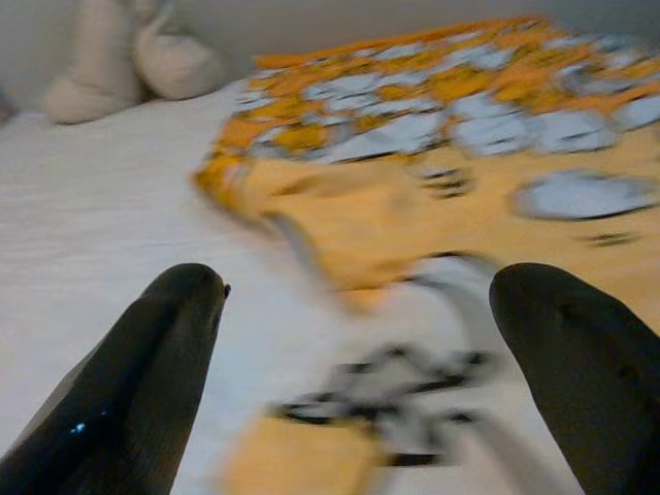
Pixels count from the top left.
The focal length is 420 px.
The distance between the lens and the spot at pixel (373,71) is 36.2in.
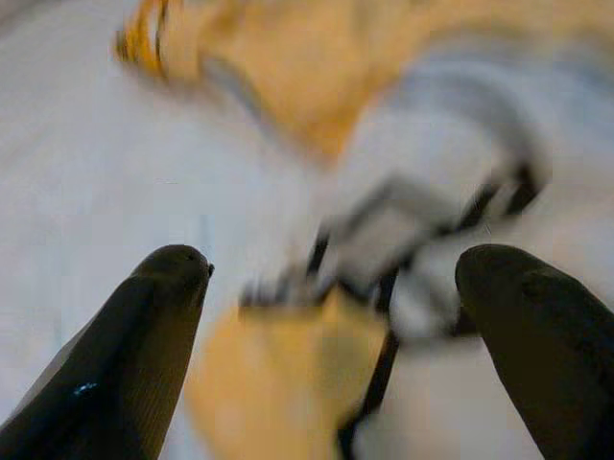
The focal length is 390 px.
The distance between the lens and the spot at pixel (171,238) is 9.3in.
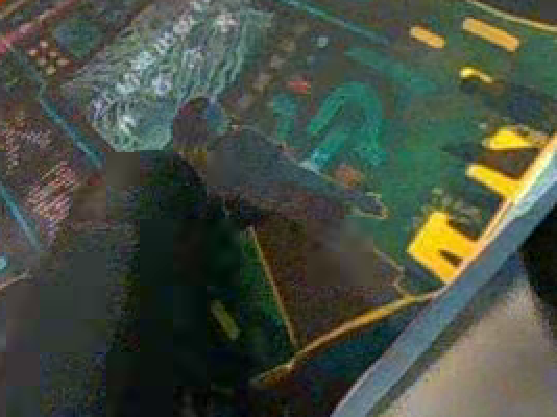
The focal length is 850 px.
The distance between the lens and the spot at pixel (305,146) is 3.8in.
